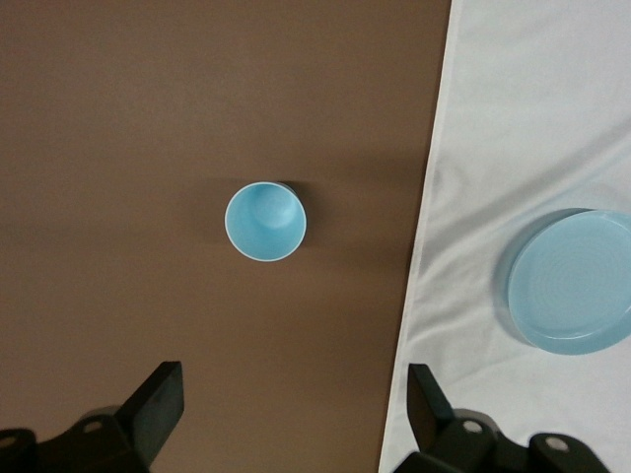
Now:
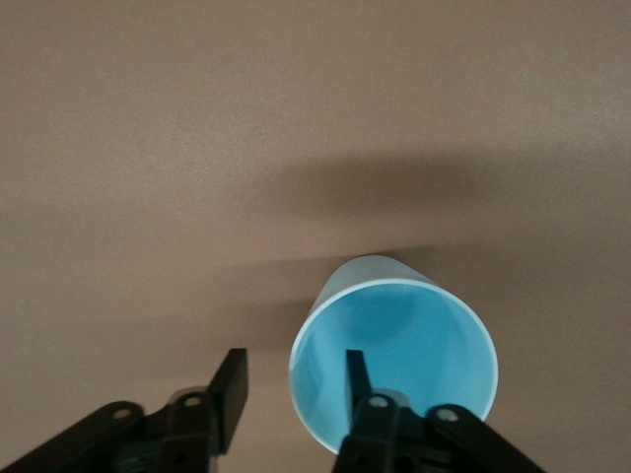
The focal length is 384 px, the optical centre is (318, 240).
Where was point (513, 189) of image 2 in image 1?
[348, 160]
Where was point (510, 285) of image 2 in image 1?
[342, 208]
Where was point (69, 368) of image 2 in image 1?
[109, 220]
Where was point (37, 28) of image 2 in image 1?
[120, 38]
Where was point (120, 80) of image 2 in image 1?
[159, 72]
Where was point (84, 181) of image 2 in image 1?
[133, 121]
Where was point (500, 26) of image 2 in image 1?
[350, 80]
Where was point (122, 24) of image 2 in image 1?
[165, 44]
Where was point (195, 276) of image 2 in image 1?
[185, 180]
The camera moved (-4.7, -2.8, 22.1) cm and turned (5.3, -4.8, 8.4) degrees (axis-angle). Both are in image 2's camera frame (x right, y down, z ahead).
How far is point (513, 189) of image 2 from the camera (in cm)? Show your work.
In image 1: (348, 160)
Lens distortion: small
With the camera's turn undone = (348, 160) rotated by (-5.3, 4.8, -8.4) degrees = (370, 190)
Shift in x = 370 - 513 = -143 px
Pixels from centre = 370 - 318 = 52 px
Depth = (focal length * move right - pixels from centre * move ahead) / shift = (384 * (-4.7) - 52 * 22.1) / (-143) = (-1804.8 - 1149.2) / (-143) = -2954 / (-143) = 20.7 cm
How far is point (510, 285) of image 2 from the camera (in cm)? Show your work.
In image 1: (342, 208)
Lens distortion: small
With the camera's turn undone = (342, 208) rotated by (-5.3, 4.8, -8.4) degrees = (372, 238)
Shift in x = 372 - 510 = -138 px
Pixels from centre = 372 - 318 = 54 px
Depth = (focal length * move right - pixels from centre * move ahead) / shift = (384 * (-4.7) - 54 * 22.1) / (-138) = (-1804.8 - 1193.4) / (-138) = -2998.2 / (-138) = 21.7 cm
